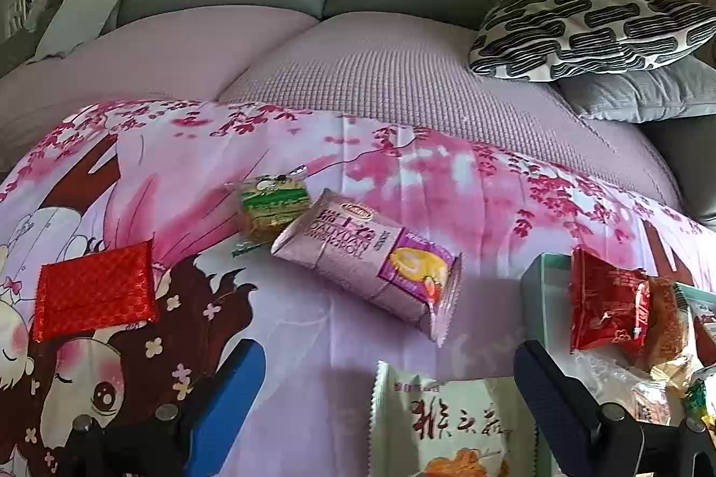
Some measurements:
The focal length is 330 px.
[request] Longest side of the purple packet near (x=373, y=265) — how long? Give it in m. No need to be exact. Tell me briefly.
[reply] My estimate is 0.10 meters.
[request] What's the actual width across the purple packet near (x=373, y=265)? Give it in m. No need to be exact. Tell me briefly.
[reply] Around 0.05 meters, I'd say.
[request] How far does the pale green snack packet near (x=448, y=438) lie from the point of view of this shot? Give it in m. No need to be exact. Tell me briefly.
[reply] About 0.14 meters.
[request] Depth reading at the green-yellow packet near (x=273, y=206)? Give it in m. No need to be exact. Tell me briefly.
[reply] Maybe 0.21 meters.
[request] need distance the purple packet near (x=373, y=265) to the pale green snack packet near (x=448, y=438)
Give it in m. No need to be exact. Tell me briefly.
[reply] Just about 0.10 meters.
